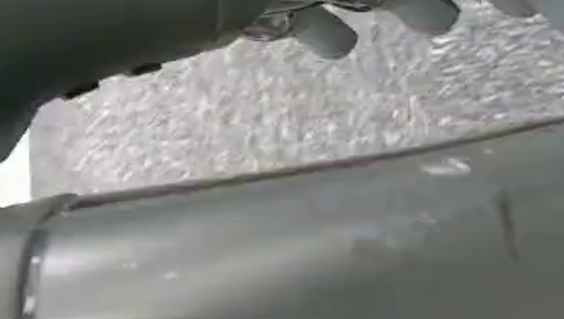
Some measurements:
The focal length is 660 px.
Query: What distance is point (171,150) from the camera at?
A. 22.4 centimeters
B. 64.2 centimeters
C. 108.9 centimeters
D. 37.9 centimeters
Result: C
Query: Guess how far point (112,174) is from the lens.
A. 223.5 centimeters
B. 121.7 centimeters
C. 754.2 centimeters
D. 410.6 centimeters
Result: B
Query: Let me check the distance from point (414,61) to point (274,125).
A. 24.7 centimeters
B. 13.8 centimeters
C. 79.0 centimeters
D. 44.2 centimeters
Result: A
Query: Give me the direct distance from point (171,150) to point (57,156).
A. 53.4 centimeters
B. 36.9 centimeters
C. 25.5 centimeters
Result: B
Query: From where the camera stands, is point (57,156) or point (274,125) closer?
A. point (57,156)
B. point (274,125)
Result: B
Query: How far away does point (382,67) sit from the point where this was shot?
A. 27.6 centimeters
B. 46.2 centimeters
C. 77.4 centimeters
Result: C
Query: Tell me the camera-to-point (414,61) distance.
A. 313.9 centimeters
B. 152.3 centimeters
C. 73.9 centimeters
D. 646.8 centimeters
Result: C
